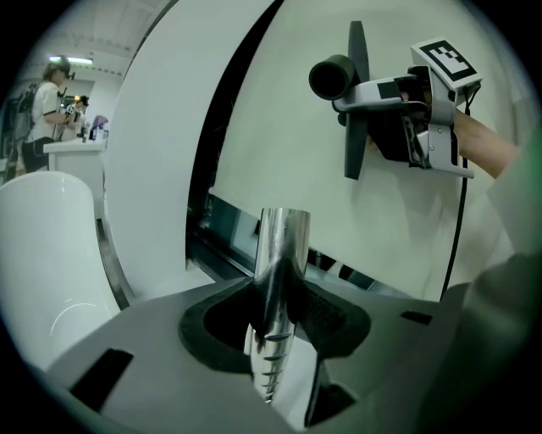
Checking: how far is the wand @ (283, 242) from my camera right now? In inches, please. Roughly 3.0 inches.
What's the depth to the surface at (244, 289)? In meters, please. Its depth is about 0.077 meters.
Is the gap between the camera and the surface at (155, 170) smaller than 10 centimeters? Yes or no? No.
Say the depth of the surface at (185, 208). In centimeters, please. Estimated at 31.5 centimeters.
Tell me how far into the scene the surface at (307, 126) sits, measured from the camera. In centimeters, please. The depth is 18.0 centimeters.
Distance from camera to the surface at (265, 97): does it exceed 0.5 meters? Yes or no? No.
